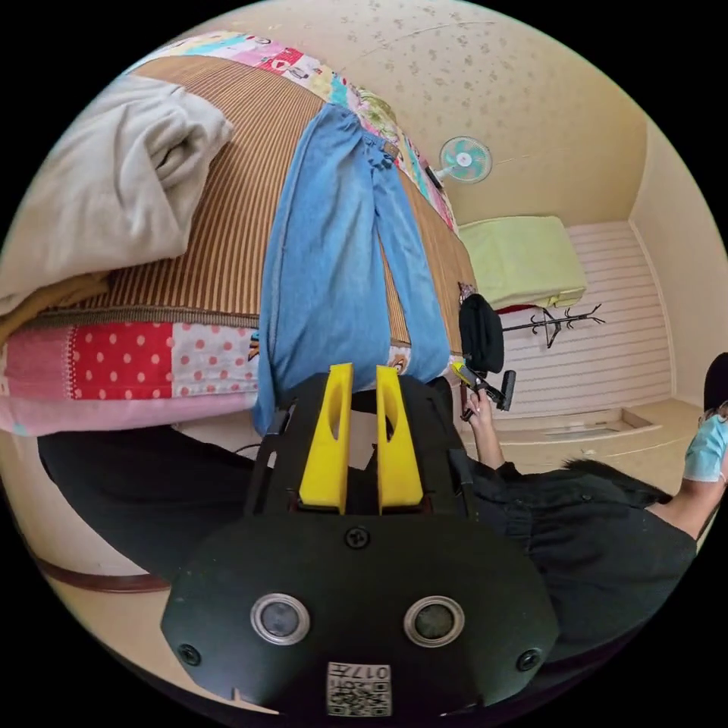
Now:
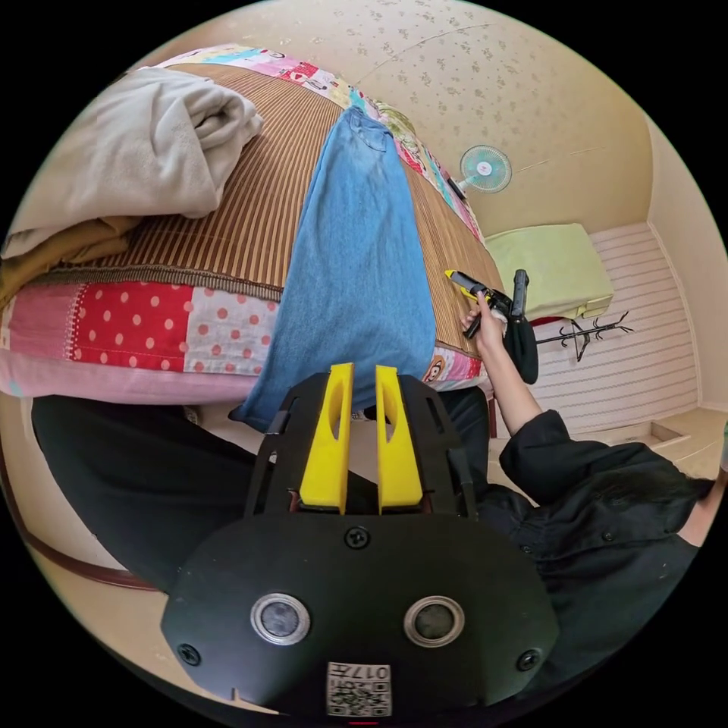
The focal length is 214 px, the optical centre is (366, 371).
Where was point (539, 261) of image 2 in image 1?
[513, 251]
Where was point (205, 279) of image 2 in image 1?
[182, 315]
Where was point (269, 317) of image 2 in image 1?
[241, 342]
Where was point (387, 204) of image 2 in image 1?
[356, 206]
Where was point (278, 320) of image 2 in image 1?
[249, 342]
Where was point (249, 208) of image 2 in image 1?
[217, 231]
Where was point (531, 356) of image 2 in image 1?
[496, 345]
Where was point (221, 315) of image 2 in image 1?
[199, 346]
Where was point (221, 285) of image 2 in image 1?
[197, 319]
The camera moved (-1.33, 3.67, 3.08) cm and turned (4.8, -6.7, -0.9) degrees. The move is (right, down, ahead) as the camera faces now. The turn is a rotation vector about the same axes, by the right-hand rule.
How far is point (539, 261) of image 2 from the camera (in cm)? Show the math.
Match in image 1: (513, 251)
Lens distortion: too large to triangulate
Depth ≈ 143.2 cm
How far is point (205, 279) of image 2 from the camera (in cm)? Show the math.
Match in image 1: (182, 315)
Lens distortion: too large to triangulate
Depth ≈ 14.2 cm
